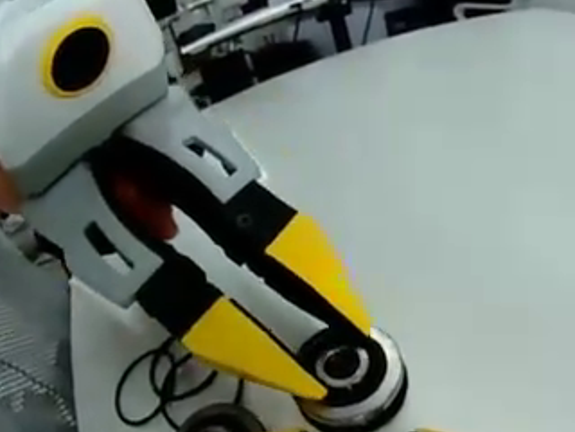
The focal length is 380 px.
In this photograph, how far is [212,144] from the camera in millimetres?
149

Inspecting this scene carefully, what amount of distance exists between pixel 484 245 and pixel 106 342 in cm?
22.1

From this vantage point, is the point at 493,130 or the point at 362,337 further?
the point at 493,130

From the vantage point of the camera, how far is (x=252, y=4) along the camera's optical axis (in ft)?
14.908

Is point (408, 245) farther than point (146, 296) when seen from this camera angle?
Yes

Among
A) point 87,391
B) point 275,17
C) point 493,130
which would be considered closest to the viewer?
point 87,391

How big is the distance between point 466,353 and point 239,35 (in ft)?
1.999

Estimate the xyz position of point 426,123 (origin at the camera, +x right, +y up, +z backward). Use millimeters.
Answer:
(117, 82, -306)

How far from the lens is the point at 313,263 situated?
0.428ft

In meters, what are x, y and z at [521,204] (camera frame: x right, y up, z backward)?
(0.133, 0.009, -0.189)

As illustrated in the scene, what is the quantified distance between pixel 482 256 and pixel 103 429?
21.0 cm

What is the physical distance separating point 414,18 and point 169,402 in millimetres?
2096

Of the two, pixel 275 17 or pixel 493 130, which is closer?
pixel 493 130

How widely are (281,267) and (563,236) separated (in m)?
0.147

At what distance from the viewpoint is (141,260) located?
123mm

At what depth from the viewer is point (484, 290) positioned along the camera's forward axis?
5.99 inches

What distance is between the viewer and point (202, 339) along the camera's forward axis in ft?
0.372

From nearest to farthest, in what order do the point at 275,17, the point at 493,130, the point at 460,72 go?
1. the point at 493,130
2. the point at 460,72
3. the point at 275,17

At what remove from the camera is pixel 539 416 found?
0.098 metres

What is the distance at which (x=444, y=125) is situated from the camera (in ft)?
0.966

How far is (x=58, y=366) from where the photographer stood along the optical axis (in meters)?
0.213

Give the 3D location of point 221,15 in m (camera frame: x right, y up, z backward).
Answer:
(-0.955, 2.598, -4.459)

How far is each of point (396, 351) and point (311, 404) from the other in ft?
0.115
